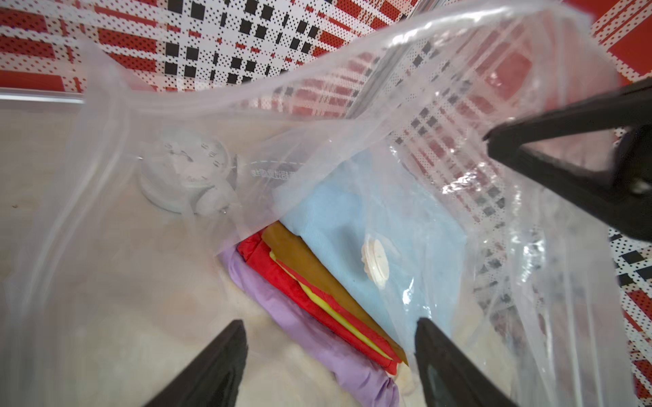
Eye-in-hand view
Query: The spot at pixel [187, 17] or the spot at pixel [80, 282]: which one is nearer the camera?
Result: Pretty sure it's the spot at pixel [80, 282].
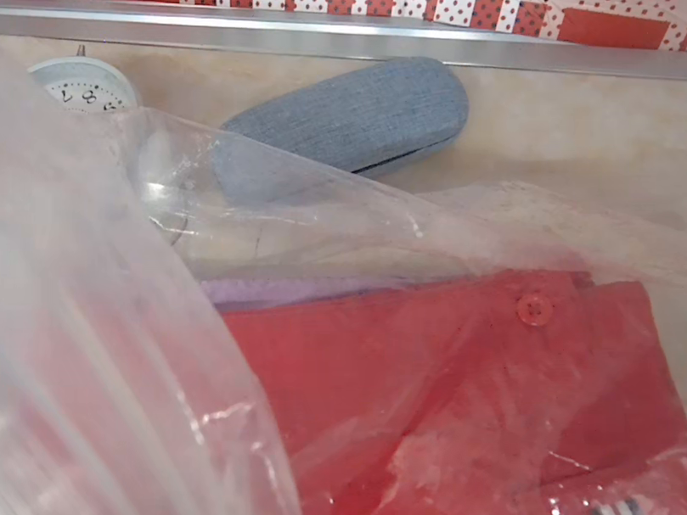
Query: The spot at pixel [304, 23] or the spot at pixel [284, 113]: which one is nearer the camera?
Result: Pretty sure it's the spot at pixel [284, 113].
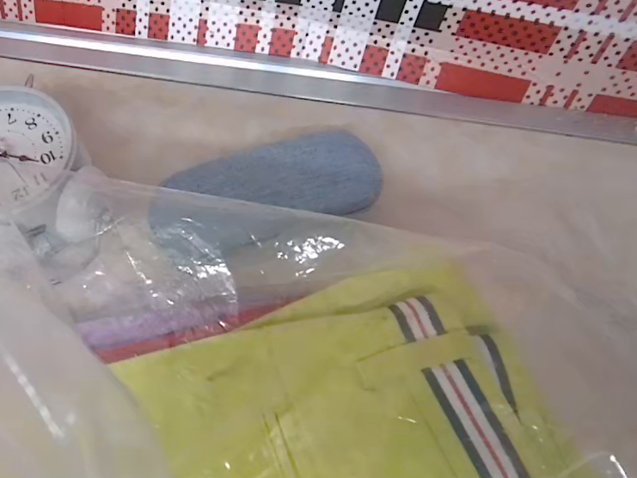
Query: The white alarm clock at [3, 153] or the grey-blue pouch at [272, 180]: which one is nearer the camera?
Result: Pretty sure it's the white alarm clock.
